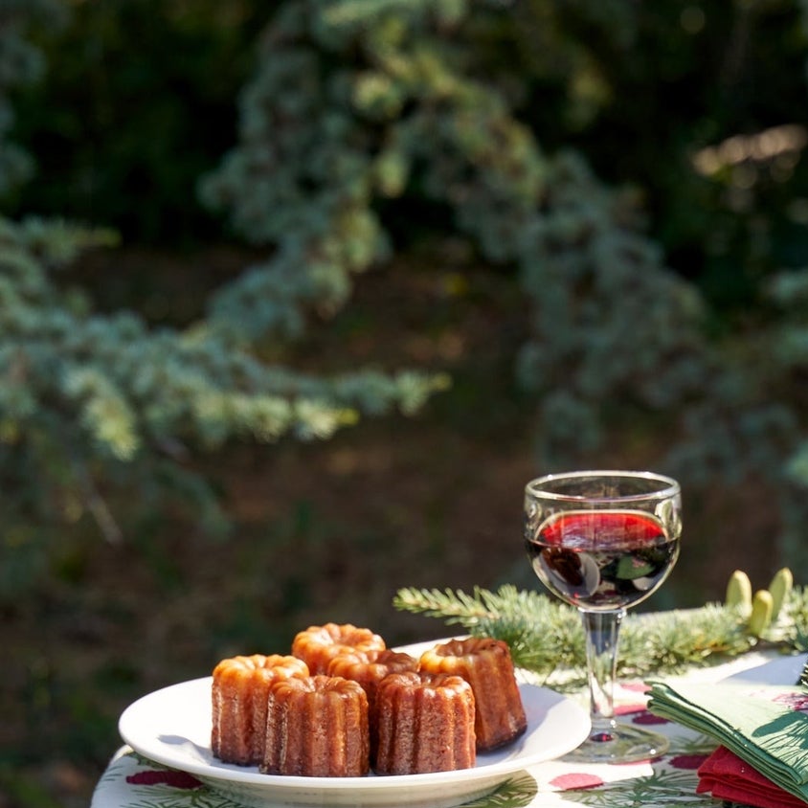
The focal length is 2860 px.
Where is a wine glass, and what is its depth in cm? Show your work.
Pixel: (605, 575)
Endpoints: (599, 471), (616, 761)
Size in pixels = sqrt((616 - 599)**2 + (761 - 471)**2) = 290 px
Actual size ~ 15.9 cm
Distance = focal length * actual size / size in pixels = 2860 * 15.9 / 290 = 156.8 cm
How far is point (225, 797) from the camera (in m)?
1.53
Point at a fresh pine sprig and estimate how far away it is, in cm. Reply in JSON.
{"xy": [639, 635], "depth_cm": 179.3}
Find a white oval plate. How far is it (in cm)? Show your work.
Pixel: (373, 795)
Endpoints: (124, 740), (572, 749)
Size in pixels = sqrt((572 - 124)**2 + (749 - 740)**2) = 448 px
Actual size ~ 23.6 cm
Distance = focal length * actual size / size in pixels = 2860 * 23.6 / 448 = 150.7 cm
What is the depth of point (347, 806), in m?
1.51
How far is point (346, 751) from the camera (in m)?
1.50
